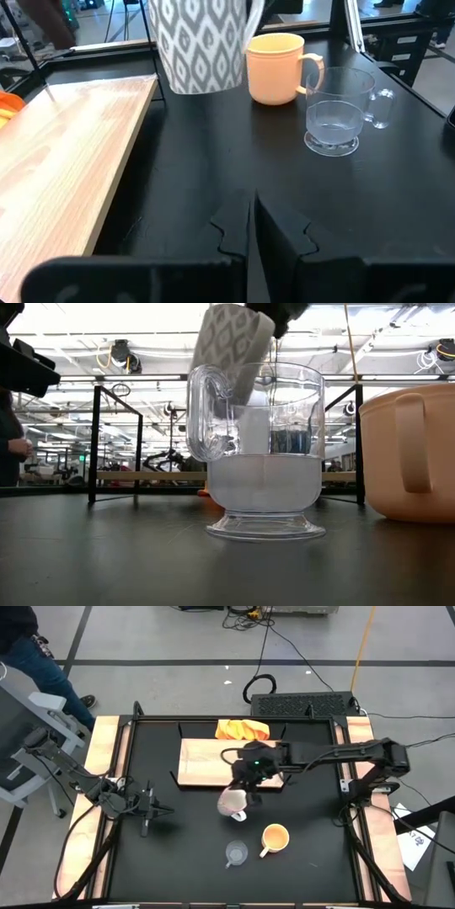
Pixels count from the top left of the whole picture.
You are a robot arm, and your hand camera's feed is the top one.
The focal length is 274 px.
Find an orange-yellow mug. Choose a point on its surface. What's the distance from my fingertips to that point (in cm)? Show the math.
Where the fingertips would meet: pixel (251, 202), depth ~ 11.0 cm
Orange-yellow mug: pixel (275, 68), depth ~ 35.7 cm
Forward = object depth - fingertip depth = 35.7 - 11.0 = 24.7 cm
Right of the fingertips ~ 5.5 cm
Down from the fingertips ~ -13.2 cm
Straight-line distance = sqrt(forward**2 + right**2 + down**2) = sqrt(24.7**2 + 5.5**2 + (-13.2)**2) = 28.5 cm
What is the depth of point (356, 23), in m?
0.537
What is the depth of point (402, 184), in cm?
26.9
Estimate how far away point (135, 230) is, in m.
0.256
